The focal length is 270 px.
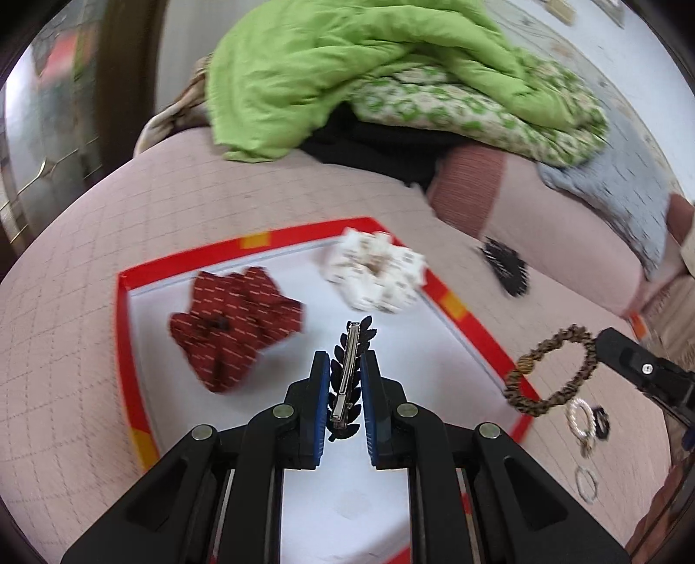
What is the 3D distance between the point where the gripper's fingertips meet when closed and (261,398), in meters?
0.068

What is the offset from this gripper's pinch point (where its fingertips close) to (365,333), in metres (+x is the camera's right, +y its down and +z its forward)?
(0.011, -0.012, 0.009)

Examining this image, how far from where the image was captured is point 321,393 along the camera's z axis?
9.3 cm

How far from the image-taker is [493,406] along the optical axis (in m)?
0.195

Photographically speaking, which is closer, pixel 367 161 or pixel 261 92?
pixel 261 92

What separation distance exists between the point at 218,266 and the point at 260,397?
120mm

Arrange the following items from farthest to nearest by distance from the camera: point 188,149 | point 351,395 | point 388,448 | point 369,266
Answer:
1. point 188,149
2. point 369,266
3. point 351,395
4. point 388,448

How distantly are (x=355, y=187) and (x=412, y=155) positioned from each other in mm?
157

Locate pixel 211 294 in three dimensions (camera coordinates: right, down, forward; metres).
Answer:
(-0.084, 0.003, 0.153)

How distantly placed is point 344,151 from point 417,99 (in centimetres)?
15.9

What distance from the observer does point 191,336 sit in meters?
0.140

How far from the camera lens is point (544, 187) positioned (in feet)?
1.273

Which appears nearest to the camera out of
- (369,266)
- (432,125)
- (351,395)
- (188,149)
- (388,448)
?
(388,448)

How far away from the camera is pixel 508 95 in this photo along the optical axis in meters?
0.314

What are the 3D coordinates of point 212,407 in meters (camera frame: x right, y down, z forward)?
(-0.083, 0.074, 0.141)

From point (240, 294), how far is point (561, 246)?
59.9 cm

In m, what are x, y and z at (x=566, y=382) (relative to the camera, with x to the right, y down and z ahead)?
(0.296, 0.123, 0.251)

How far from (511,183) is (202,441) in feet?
1.767

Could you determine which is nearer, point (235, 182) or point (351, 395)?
point (351, 395)

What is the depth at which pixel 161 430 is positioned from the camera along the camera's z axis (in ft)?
0.393

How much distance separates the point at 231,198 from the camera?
0.294 meters

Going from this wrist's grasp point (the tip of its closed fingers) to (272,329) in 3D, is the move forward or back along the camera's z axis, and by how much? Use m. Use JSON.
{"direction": "forward", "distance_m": 0.039}

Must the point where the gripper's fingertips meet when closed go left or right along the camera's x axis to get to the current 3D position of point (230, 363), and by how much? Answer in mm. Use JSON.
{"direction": "left", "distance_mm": 66}

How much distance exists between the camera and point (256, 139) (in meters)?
0.329

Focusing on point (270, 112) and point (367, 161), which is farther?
point (367, 161)

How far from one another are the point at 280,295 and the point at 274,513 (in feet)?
0.508

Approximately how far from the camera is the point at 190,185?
0.291 meters
